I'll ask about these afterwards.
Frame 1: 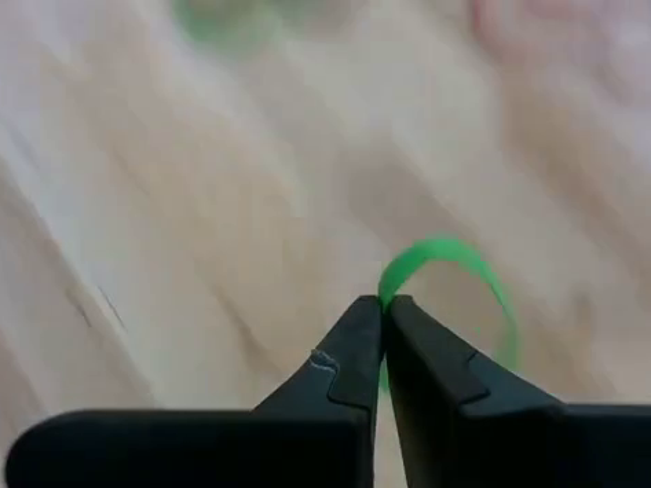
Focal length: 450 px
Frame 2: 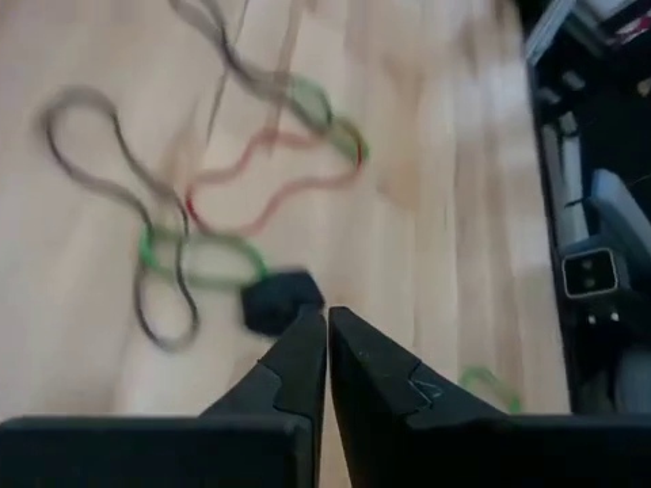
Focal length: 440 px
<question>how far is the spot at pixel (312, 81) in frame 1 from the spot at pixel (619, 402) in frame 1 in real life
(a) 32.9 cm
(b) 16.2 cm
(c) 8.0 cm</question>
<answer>b</answer>
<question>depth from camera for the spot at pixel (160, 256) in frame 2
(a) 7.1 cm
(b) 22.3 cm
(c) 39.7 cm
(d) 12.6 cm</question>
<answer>b</answer>
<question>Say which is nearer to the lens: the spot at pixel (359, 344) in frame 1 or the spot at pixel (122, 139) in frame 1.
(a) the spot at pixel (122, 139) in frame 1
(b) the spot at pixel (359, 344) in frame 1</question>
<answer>b</answer>
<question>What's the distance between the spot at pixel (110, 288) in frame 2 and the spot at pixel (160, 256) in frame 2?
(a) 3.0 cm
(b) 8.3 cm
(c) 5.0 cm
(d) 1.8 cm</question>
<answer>a</answer>
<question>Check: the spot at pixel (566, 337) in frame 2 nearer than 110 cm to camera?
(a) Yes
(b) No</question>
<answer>a</answer>
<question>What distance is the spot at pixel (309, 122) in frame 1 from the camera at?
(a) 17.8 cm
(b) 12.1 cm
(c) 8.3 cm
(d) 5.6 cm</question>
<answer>a</answer>
